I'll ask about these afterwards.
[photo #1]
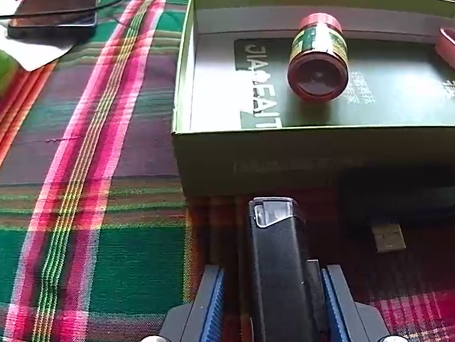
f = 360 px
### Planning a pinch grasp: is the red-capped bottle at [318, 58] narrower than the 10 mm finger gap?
nope

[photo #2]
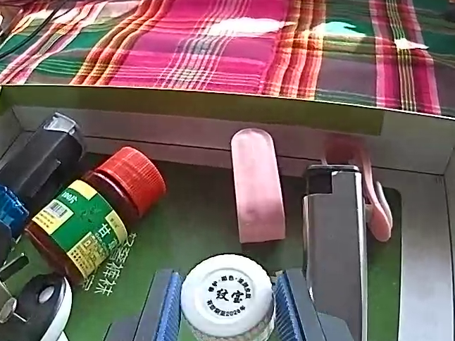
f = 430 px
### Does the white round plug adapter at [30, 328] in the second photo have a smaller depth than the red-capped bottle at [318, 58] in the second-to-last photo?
yep

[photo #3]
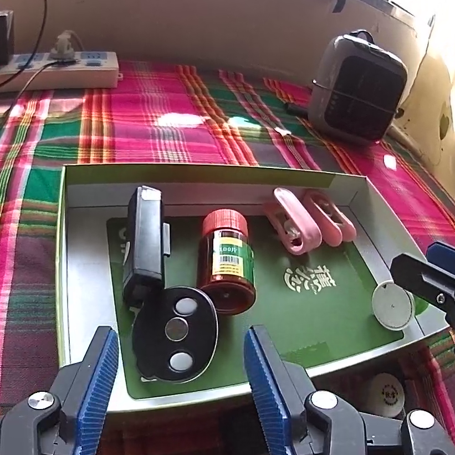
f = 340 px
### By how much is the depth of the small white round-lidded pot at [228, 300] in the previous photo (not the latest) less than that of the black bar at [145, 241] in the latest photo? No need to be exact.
57 mm

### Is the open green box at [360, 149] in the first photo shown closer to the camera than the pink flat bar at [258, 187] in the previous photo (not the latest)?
yep

